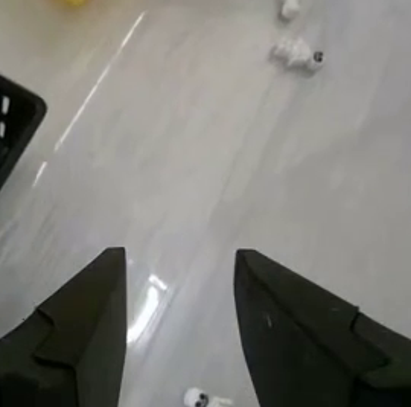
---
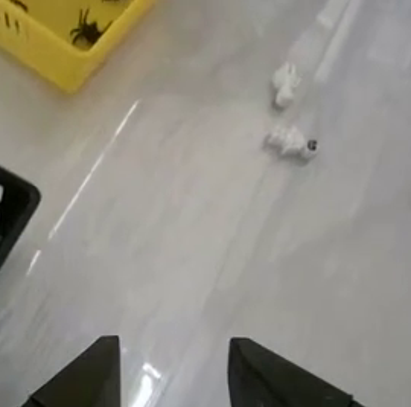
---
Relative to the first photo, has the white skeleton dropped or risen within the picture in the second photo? dropped
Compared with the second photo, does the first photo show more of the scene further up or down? down
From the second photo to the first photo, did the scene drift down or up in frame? up
